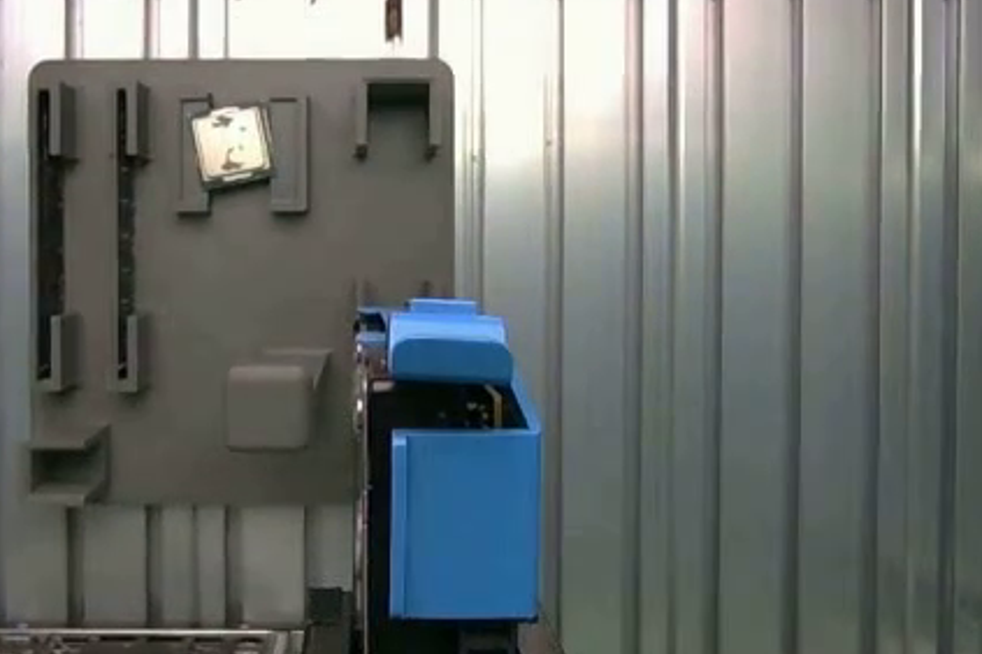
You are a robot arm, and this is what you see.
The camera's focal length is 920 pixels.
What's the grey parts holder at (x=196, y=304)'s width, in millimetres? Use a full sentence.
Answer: The breadth of the grey parts holder at (x=196, y=304) is about 197 mm.
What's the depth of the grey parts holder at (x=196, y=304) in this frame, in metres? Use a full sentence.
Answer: Relative to the camera, the grey parts holder at (x=196, y=304) sits at a depth of 0.446 m.
